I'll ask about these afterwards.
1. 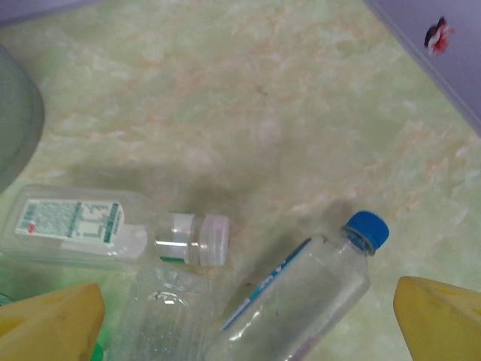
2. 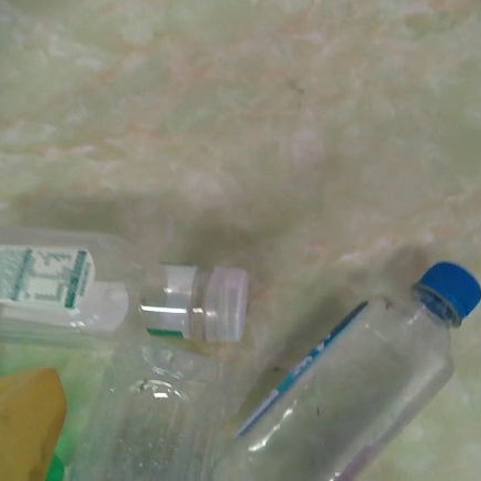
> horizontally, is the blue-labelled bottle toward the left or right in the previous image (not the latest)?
right
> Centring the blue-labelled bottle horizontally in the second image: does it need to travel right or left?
left
